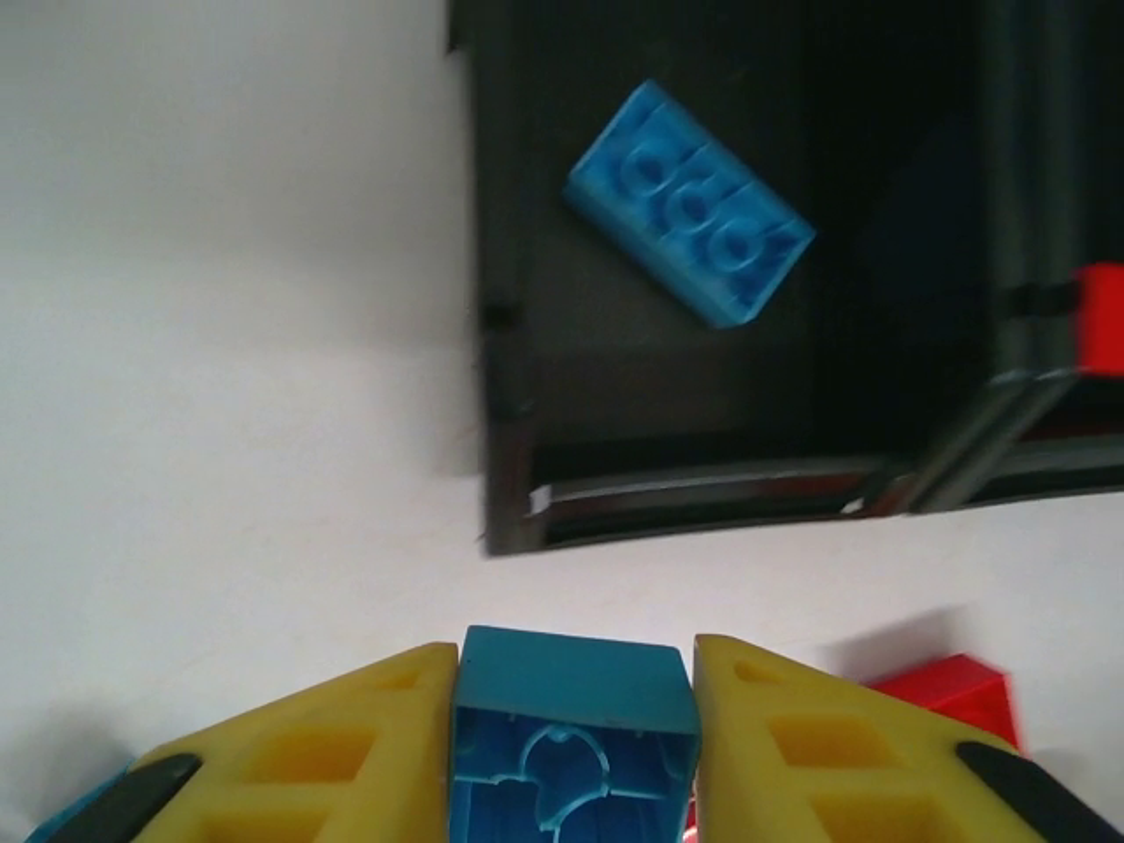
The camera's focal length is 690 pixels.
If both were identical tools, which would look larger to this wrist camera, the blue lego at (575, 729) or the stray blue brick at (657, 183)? the blue lego
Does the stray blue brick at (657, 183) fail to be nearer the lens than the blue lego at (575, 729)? yes
